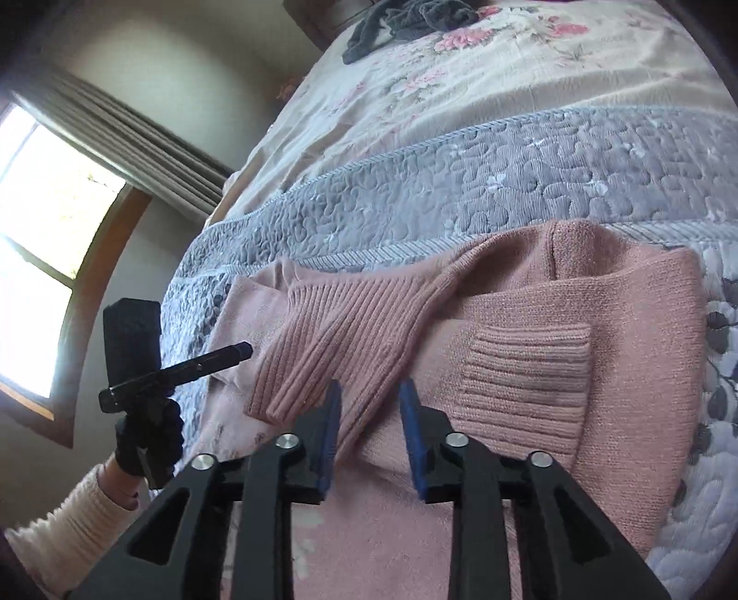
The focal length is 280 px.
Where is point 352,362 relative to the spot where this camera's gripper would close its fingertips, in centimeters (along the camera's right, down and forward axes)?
(-1.4, -0.2, 7.6)

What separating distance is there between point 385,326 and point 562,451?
139 mm

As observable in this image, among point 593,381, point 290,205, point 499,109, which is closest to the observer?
point 593,381

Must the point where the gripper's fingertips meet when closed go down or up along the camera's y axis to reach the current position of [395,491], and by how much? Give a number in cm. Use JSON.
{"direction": "down", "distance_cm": 7.4}

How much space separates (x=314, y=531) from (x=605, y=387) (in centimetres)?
21.6

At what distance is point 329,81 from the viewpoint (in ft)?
2.362

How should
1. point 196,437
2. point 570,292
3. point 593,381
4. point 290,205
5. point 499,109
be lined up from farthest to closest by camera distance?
point 290,205 > point 196,437 > point 499,109 > point 570,292 > point 593,381

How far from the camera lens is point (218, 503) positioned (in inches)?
2.29

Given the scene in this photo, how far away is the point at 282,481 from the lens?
0.064 m

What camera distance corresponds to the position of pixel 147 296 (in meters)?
1.124

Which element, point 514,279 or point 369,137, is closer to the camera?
point 514,279

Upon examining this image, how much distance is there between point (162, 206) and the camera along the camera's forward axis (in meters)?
1.086

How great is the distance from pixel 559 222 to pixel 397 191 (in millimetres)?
210

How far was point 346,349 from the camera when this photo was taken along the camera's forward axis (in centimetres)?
21.3

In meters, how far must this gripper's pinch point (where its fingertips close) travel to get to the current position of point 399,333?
0.066

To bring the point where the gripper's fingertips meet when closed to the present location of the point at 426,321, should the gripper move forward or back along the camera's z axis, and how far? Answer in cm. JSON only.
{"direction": "forward", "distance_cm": 5.8}

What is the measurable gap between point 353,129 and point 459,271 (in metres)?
0.428

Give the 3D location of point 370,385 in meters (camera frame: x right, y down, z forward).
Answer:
(0.001, 0.047, 0.186)

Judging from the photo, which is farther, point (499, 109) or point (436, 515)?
point (499, 109)

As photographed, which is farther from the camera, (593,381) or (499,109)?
(499,109)

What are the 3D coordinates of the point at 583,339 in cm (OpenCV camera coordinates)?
(11.0, 1.2, 11.5)

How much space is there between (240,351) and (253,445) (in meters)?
0.098

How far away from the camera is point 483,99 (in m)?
0.240

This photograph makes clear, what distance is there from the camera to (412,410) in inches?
3.85

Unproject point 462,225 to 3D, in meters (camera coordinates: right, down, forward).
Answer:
(0.079, -0.076, 0.223)

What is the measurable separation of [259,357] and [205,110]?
63.25 inches

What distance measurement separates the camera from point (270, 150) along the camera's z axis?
67.1 cm
